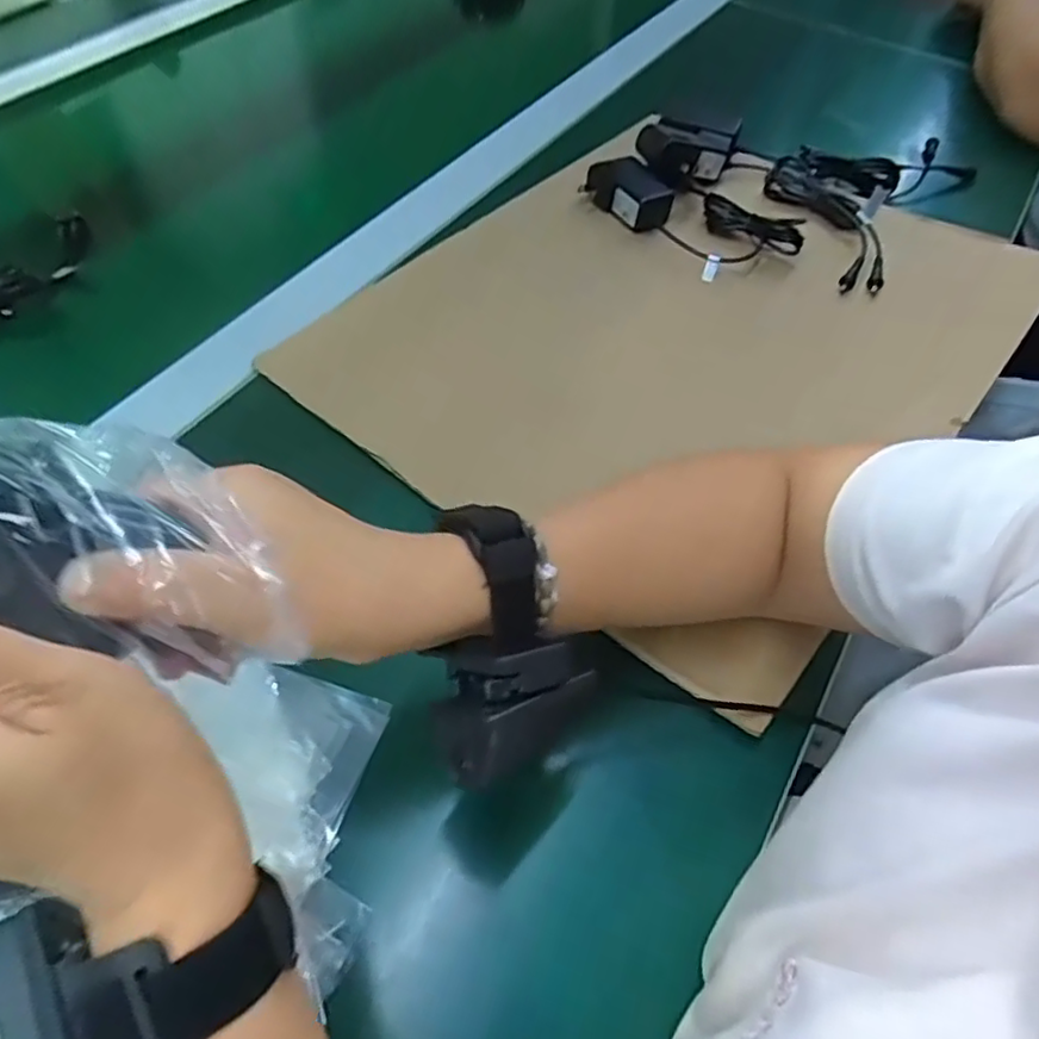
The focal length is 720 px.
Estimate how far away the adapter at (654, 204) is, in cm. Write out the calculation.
Endpoints: (587, 173), (798, 253)
Physical size ≈ 18.6 cm
Apparent size = √((798 − 587)² + (253 − 173)²) = 226 px
Distance from the camera = focal length × physical size ÷ apparent size = 720 × 18.6 ÷ 226 = 59.3 cm
